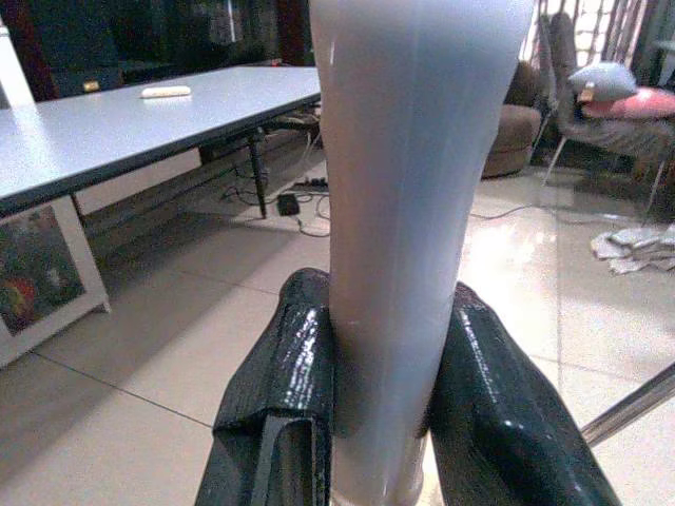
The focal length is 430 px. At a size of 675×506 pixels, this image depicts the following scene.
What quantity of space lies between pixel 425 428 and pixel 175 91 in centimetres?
115.9

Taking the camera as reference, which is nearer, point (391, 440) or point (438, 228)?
point (438, 228)

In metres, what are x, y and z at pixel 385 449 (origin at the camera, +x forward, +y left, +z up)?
(0.079, -0.009, -0.036)

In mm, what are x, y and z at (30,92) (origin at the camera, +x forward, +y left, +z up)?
(1085, 785, 414)

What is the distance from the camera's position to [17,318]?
3.858 ft

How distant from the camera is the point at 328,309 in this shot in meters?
0.074

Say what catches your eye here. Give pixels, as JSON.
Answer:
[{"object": "white broom handle", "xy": [411, 210]}]

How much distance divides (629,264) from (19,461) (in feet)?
5.763

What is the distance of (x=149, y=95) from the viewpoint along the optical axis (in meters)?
1.063

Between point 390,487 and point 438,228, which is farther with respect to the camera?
point 390,487

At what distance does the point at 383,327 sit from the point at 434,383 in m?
0.018

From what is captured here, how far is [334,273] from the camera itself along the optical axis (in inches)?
2.64

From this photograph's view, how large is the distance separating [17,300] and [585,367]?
1.489 meters

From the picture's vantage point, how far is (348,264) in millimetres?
63

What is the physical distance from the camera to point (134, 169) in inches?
24.53

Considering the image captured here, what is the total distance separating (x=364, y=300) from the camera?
6.4 cm

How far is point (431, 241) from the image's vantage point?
0.192 ft
